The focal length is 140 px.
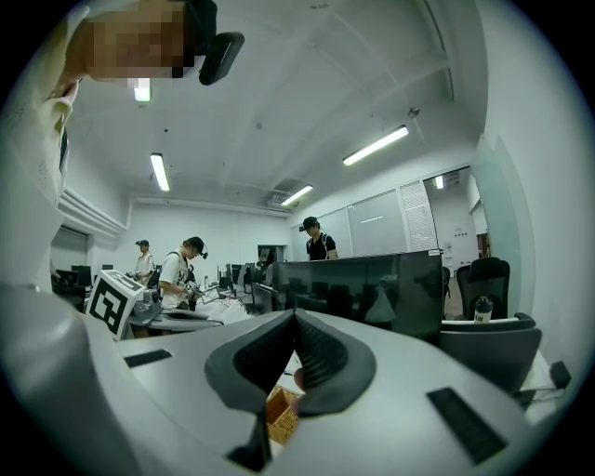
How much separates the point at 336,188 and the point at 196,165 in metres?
3.442

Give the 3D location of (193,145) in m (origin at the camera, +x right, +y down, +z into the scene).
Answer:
(-2.023, -1.851, 2.060)

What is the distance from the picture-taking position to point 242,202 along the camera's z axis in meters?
4.165

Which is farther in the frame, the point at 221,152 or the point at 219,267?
the point at 219,267

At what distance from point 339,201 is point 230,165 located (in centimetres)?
278.2

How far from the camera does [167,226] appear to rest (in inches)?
116.81

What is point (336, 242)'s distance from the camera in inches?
136.37

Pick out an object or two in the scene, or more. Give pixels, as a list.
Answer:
- box (280, 416)

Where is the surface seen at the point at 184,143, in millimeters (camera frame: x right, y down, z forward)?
(-2175, -1862, 1945)

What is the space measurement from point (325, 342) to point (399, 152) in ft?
10.970

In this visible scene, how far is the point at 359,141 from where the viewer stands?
99.93 inches

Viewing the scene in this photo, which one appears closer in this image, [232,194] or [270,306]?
[270,306]

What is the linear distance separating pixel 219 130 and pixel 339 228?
10.766ft

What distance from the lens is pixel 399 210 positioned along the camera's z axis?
226.4cm

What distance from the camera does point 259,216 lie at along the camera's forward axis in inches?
180.49

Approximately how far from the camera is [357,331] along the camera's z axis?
0.070m

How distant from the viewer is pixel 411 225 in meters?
2.099

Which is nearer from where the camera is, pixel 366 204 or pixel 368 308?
pixel 368 308
